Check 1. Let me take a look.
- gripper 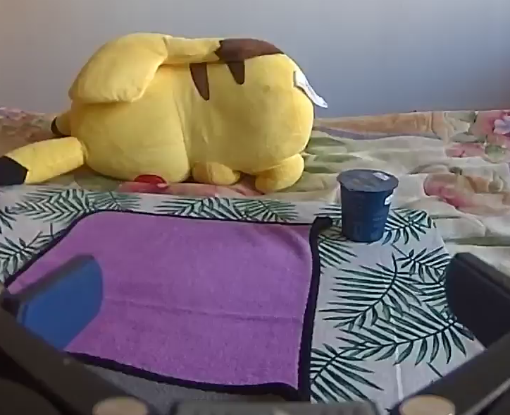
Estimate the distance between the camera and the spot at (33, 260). Around 0.511 m.
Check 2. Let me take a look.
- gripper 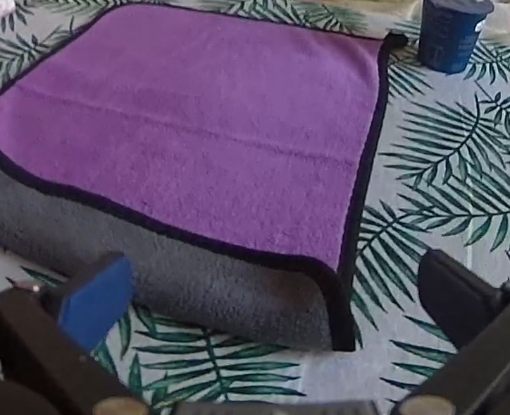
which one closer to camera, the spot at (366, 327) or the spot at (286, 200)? The nearer one is the spot at (366, 327).
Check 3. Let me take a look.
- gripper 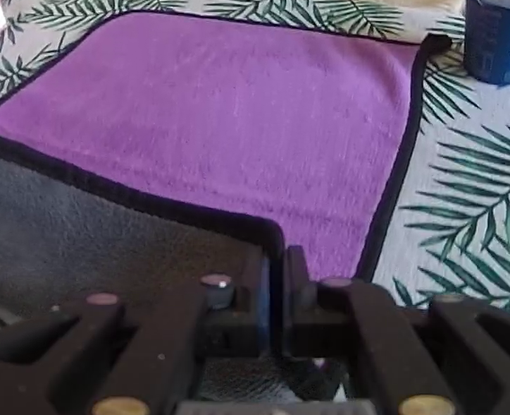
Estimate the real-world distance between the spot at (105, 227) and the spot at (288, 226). Around 0.114 m, point to point.
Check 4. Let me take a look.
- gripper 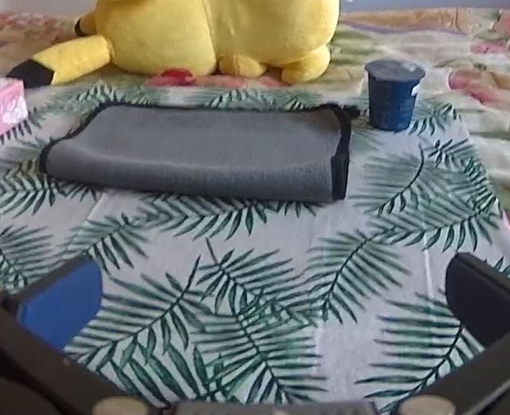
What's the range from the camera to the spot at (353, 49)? Approximately 0.838 m.
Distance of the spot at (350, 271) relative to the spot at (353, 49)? Looks like 0.557 m.
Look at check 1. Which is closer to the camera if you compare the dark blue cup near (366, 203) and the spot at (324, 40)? The dark blue cup near (366, 203) is nearer.
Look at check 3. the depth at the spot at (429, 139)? The depth is 0.305 m.
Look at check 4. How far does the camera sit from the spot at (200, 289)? That's 0.374 m.
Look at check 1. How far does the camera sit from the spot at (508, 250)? Maybe 0.584 m.
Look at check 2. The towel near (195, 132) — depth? Around 0.355 m.
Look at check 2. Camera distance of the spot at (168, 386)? Maybe 0.225 m.
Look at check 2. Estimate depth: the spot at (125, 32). 0.459 m, roughly.
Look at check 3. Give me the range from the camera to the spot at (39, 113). 0.346 m.
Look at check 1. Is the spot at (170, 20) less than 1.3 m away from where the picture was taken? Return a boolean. False
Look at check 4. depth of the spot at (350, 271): About 0.386 m.
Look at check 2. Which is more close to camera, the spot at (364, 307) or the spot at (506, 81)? The spot at (364, 307) is closer.
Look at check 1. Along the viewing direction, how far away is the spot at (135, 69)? Around 0.744 m.
